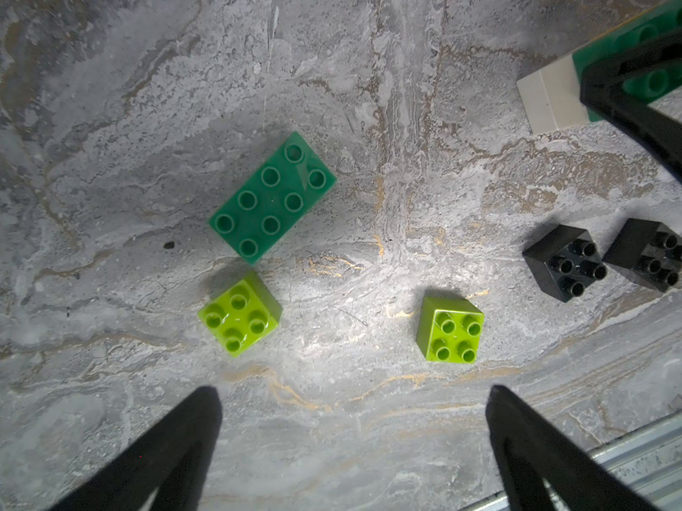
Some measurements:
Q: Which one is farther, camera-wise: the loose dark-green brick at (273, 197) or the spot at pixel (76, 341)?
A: Farther: the spot at pixel (76, 341)
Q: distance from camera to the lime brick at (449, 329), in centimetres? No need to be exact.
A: Somewhere near 17cm.
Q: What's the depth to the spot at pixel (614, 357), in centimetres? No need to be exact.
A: That's 20cm.
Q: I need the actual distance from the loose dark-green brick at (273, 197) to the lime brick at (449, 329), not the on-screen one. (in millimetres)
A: Roughly 122mm in a straight line.
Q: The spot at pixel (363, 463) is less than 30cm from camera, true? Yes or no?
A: yes
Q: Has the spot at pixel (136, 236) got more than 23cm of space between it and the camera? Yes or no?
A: no
